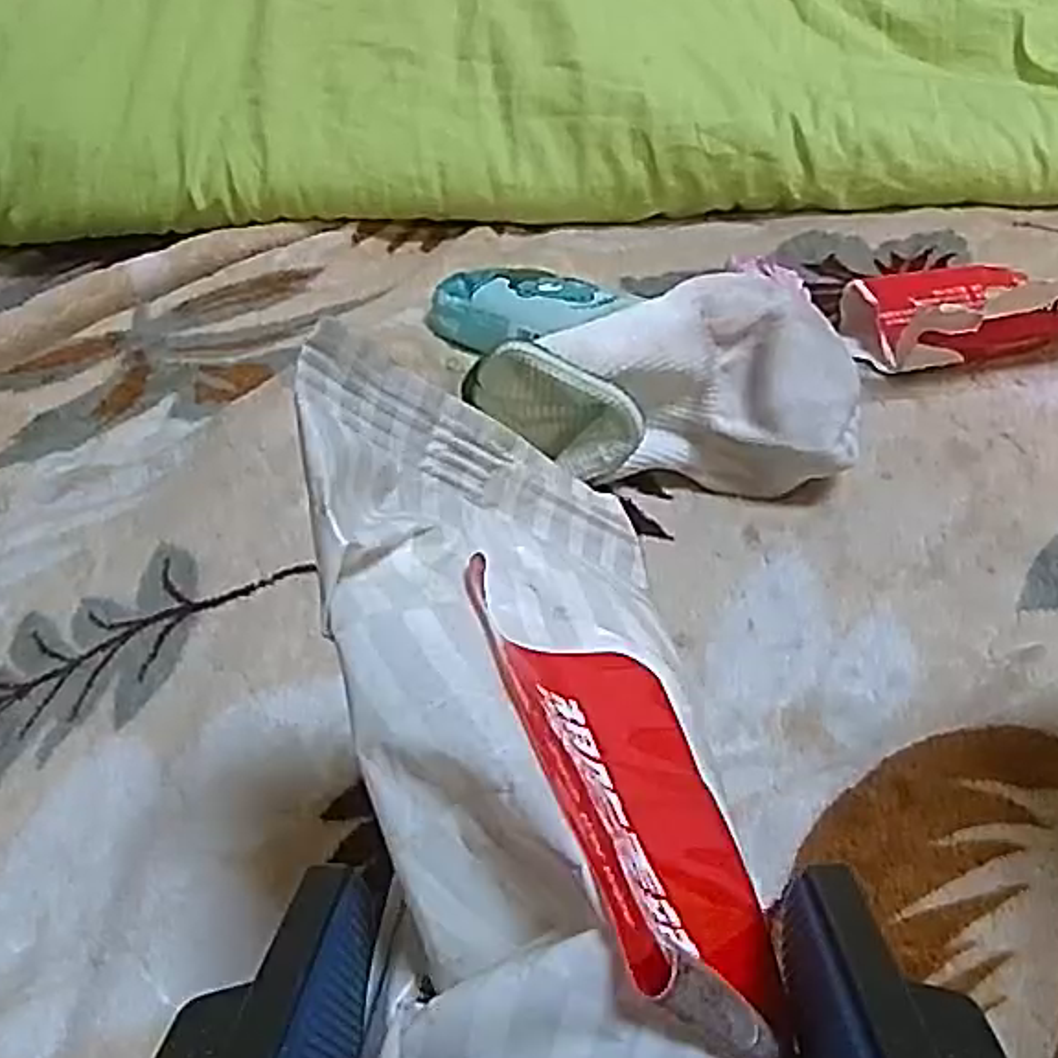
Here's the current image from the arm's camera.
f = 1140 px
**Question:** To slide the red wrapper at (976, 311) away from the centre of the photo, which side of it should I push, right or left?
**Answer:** left

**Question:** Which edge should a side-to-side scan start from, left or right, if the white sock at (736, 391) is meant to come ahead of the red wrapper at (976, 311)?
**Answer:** left

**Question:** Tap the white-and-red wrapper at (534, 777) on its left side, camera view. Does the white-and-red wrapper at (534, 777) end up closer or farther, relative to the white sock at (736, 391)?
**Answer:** closer

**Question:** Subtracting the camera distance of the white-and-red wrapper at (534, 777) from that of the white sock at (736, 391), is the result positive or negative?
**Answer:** positive

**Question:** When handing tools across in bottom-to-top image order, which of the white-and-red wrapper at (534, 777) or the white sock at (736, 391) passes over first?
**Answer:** the white-and-red wrapper

